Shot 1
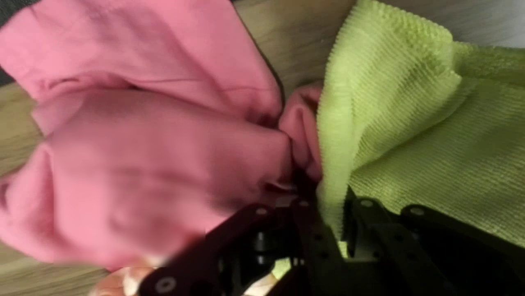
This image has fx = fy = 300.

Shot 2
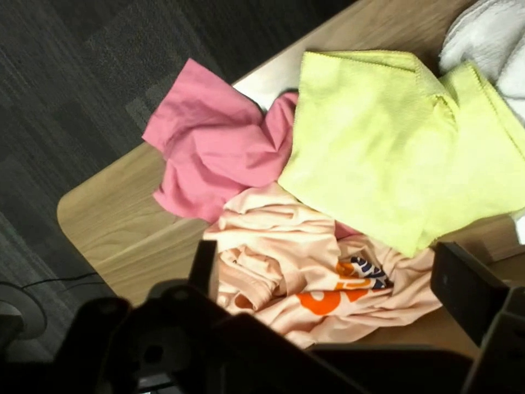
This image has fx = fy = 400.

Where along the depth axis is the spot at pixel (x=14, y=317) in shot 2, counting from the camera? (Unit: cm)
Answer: 180.3
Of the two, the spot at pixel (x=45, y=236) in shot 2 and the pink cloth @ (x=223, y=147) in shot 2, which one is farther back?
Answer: spot at pixel (x=45, y=236) in shot 2
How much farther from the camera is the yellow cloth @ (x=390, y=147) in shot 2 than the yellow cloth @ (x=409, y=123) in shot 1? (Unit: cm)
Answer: 24.4
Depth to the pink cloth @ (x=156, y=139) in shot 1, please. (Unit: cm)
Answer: 14.3
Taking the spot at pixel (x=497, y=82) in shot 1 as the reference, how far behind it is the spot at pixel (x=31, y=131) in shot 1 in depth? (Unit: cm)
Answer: 3.6
